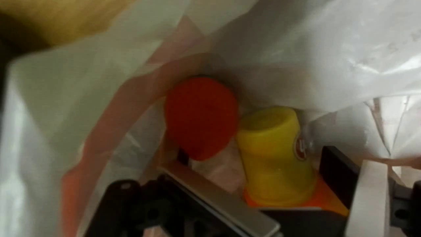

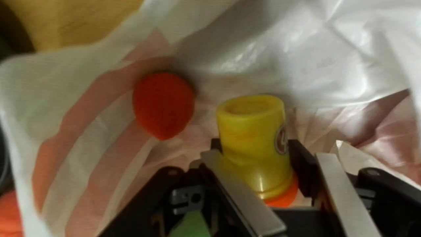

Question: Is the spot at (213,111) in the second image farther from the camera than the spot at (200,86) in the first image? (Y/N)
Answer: Y

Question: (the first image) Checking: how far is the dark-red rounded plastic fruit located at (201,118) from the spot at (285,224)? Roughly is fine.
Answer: 73 mm

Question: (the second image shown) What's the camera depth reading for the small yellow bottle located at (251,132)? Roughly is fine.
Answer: 125 mm

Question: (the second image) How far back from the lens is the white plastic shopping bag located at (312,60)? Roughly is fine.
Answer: 166 mm

